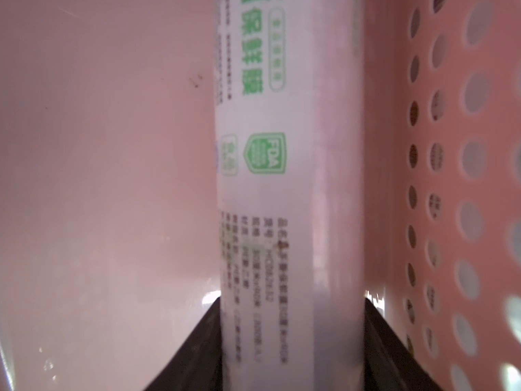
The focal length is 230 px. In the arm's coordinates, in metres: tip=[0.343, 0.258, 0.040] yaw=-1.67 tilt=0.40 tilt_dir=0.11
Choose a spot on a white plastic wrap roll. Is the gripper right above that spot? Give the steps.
White plastic wrap roll: at (284, 52)
Going straight down, the gripper lands at: (294, 280)
Offset right in the picture ≈ -0.001 m
Offset up in the picture ≈ 0.087 m
Picture right, in the arm's axes = (cos(yaw), sin(yaw)) = (cos(-1.67), sin(-1.67)) = (-0.099, -0.995)
Picture up, in the arm's axes = (-sin(yaw), cos(yaw)) = (0.995, -0.099)
Move = offset right × picture right + offset up × picture up = -0.001 × (-0.099, -0.995) + 0.087 × (0.995, -0.099) = (0.087, -0.008) m
Goal = tip + move = (0.343, 0.258) + (0.087, -0.008) = (0.430, 0.250) m
Distance to move = √(0.087² + (-0.008)²) = 0.087 m
Lined up (within 0.02 m)? 0.087 ≥ 0.02, so no
